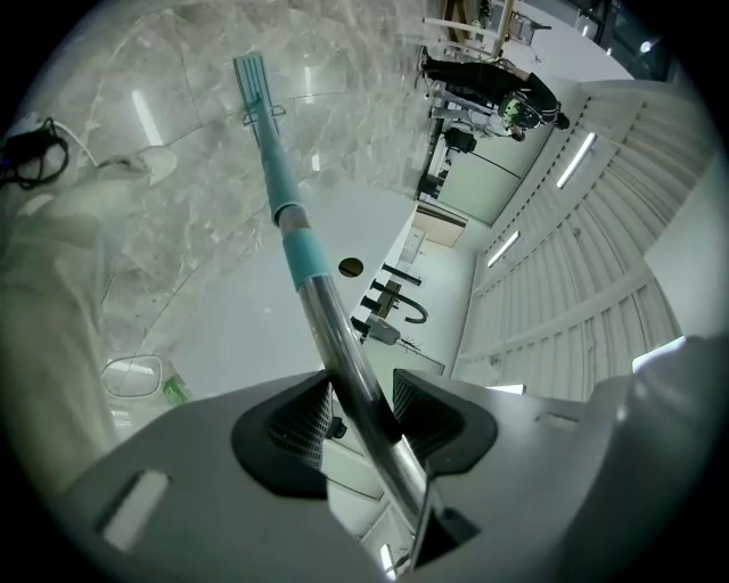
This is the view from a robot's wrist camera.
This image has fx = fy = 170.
If I'm looking through this camera, how far away is pixel (255, 255)? In centimeters, please. No need to be exact. Tell me briefly.
Pixel (255, 255) sits about 72 cm away.

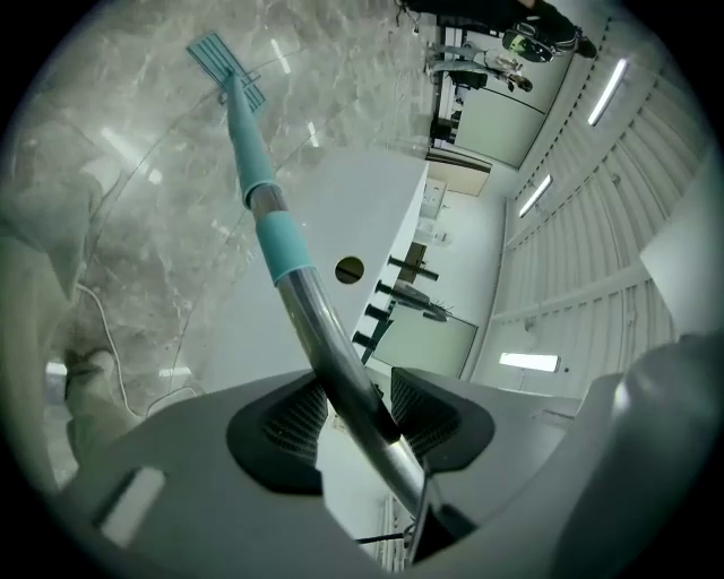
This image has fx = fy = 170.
If I'm looking through this camera, how far away is the pole located at (338, 363)? In centimeters, please. No need to be exact. Tell me briefly.
The pole located at (338, 363) sits about 10 cm away.

